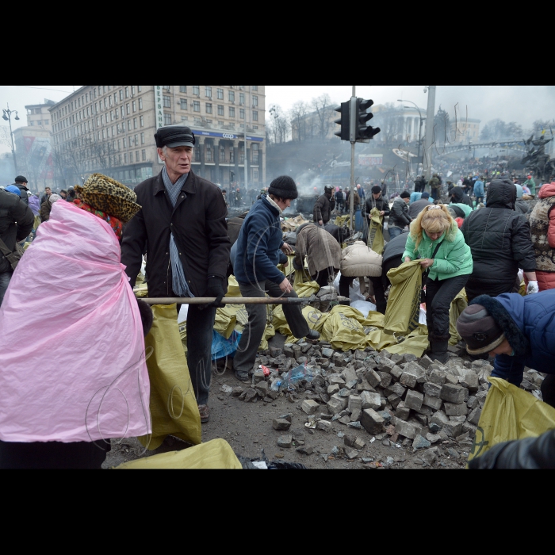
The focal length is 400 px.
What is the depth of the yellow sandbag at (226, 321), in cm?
428.5
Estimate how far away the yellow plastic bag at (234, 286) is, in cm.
507.4
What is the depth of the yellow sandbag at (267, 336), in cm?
472.3
